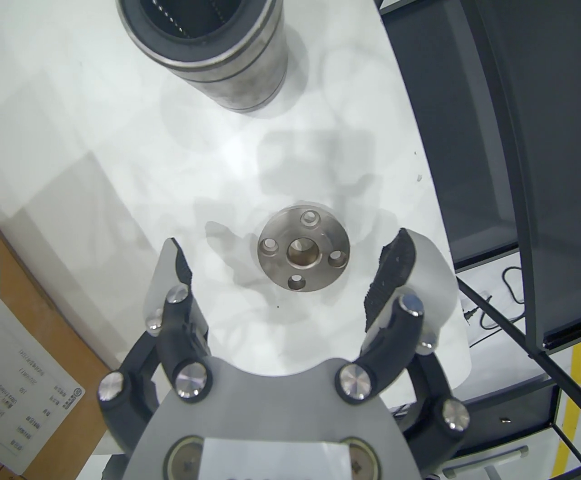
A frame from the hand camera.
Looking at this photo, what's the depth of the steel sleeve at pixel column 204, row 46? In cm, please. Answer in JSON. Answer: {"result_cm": 5.9}
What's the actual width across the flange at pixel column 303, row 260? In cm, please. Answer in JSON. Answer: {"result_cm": 5.7}
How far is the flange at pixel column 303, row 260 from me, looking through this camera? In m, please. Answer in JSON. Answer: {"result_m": 0.138}
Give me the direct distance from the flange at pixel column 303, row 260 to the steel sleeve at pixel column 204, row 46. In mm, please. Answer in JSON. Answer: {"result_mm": 112}
